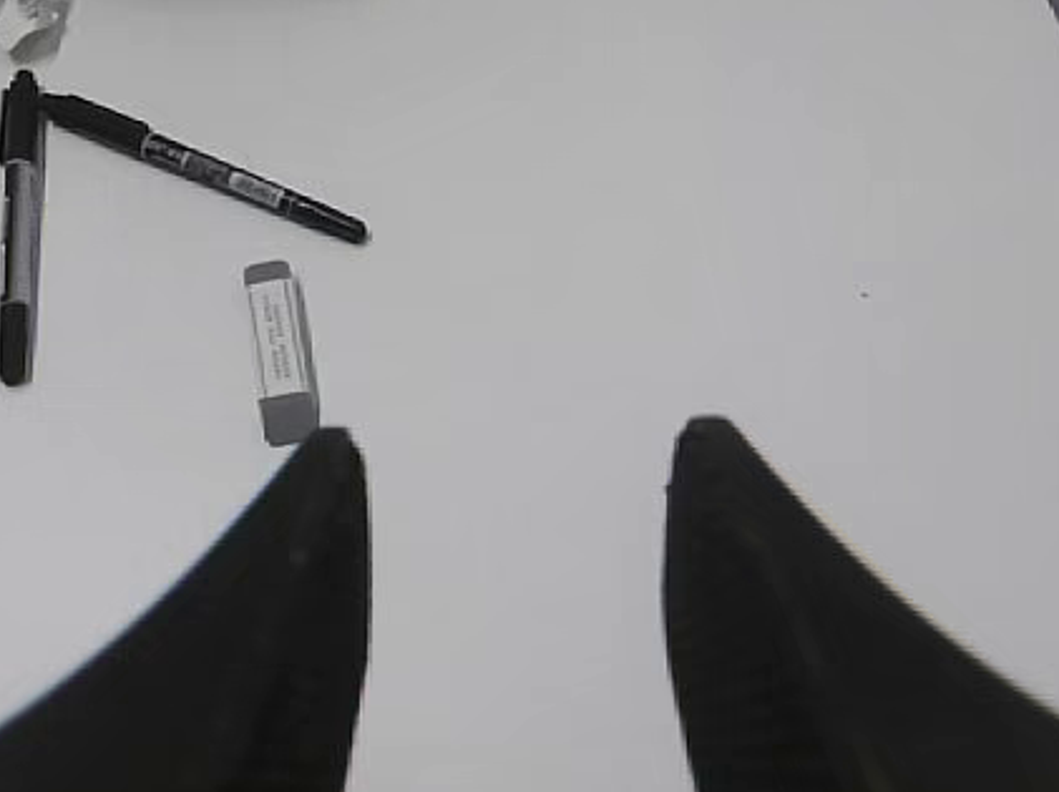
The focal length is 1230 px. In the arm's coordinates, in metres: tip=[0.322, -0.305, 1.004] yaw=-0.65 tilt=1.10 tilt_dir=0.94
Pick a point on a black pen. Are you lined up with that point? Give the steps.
Black pen: pixel (74, 114)
Spot straight below the gripper: below the image
Error right in the image ≈ -0.170 m
Error up in the image ≈ 0.279 m
Image right, in the arm's axes = (cos(yaw), sin(yaw)) = (cos(-0.65), sin(-0.65)) = (0.796, -0.605)
Image up, in the arm's axes = (-sin(yaw), cos(yaw)) = (0.605, 0.796)
Move = error right · image right + error up · image up = -0.170 · (0.796, -0.605) + 0.279 · (0.605, 0.796) = (0.033, 0.325) m
New position = tip + move = (0.322, -0.305) + (0.033, 0.325) = (0.355, 0.020) m
Distance to move = √(0.033² + 0.325²) = 0.327 m
Lined up (within 0.02 m)? 0.327 ≥ 0.02, so no
